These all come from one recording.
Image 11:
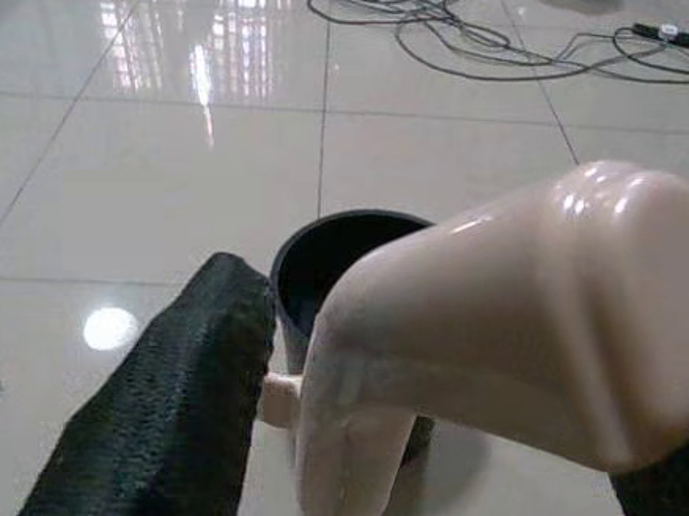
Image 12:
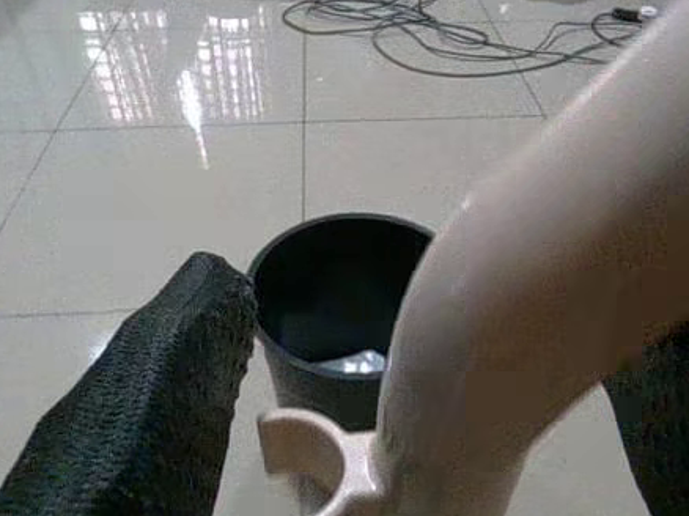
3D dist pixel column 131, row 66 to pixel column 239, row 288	1.59 m
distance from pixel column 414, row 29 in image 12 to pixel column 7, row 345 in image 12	1.23 m
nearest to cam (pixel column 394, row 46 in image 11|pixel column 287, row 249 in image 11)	pixel column 287, row 249 in image 11
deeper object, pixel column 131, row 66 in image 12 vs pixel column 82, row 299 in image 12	pixel column 131, row 66 in image 12
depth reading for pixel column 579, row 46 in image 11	1.65 m
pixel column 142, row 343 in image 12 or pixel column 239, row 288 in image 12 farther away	pixel column 239, row 288 in image 12
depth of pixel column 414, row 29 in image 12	1.67 m
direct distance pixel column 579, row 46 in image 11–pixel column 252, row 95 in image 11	0.89 m
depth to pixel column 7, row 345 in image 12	0.93 m
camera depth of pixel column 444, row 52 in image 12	1.56 m
